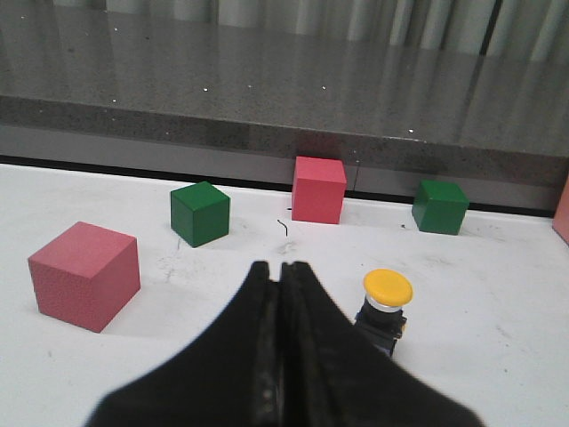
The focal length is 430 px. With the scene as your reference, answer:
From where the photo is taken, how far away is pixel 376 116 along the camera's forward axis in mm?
619

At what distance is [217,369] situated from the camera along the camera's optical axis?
66 millimetres

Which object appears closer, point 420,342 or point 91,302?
point 91,302

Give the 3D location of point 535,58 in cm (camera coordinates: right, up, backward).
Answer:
(62.9, 34.0, -110.4)

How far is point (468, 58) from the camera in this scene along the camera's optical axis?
106.5cm

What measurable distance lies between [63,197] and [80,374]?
0.275 meters

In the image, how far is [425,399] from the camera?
0.060 metres

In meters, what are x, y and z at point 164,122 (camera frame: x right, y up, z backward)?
(-0.153, 0.090, -0.551)

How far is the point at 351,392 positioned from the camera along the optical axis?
61 mm

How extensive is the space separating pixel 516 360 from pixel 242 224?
303 millimetres

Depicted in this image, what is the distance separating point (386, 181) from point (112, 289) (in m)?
0.377

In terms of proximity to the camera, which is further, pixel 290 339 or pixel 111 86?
pixel 111 86

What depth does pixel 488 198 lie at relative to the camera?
0.601 meters

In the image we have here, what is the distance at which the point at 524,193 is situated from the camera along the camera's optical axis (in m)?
0.594

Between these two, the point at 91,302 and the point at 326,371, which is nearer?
the point at 326,371

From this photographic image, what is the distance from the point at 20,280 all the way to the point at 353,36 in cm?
93.2

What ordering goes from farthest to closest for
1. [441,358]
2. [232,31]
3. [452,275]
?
[232,31] > [452,275] > [441,358]

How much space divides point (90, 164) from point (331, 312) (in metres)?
0.573

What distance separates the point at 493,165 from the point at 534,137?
9.9 centimetres

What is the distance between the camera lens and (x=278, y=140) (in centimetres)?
55.9

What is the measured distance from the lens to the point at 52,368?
313 mm

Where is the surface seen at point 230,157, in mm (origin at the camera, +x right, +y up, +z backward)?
(-73, 48, -581)

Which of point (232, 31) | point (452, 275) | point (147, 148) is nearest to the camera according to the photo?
point (452, 275)
